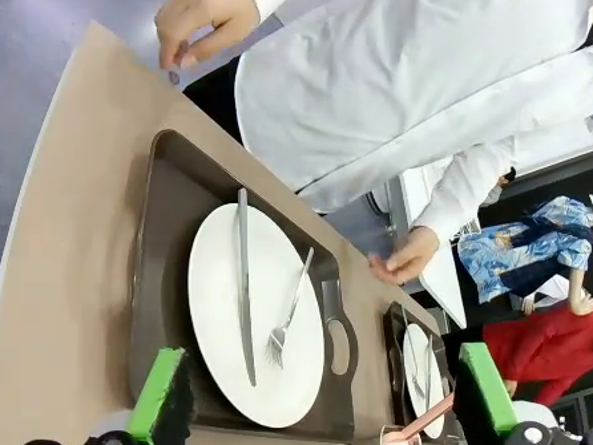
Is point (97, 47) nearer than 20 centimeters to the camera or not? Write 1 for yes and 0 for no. 0
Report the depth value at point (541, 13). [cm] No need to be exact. 53
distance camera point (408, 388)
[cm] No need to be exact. 89
